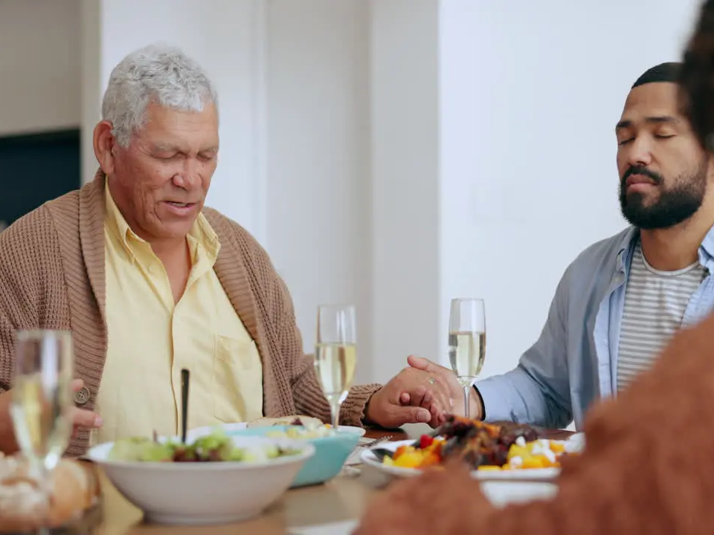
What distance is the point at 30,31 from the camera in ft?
19.3

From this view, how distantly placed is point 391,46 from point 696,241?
2166 millimetres

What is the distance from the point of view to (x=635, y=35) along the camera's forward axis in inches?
178

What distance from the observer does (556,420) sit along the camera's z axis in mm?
2508

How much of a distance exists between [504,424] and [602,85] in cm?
308

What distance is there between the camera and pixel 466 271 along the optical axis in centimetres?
429

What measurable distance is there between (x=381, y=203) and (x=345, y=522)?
3.10 metres

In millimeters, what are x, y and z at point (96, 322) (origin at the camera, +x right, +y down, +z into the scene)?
(-507, 108, 2153)

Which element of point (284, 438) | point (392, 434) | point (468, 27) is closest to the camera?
point (284, 438)

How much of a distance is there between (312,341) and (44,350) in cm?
385

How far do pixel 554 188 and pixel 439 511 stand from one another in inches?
145

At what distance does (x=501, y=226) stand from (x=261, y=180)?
3.63 feet

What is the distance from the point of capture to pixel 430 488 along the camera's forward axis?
986 mm

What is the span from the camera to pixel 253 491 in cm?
129

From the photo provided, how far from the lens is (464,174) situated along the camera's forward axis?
14.1 feet

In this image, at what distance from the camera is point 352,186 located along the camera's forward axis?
4589 mm

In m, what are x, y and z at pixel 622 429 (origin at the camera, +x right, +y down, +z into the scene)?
(0.20, 0.12, 0.85)

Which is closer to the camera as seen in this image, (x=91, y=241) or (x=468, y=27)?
(x=91, y=241)

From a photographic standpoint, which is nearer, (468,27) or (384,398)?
(384,398)

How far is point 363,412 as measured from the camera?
2149 millimetres

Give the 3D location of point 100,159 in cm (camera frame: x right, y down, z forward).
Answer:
(-55, -23, 237)

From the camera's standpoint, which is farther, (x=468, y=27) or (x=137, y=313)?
(x=468, y=27)

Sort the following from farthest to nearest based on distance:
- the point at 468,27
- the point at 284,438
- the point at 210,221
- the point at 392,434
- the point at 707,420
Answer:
the point at 468,27
the point at 210,221
the point at 392,434
the point at 284,438
the point at 707,420
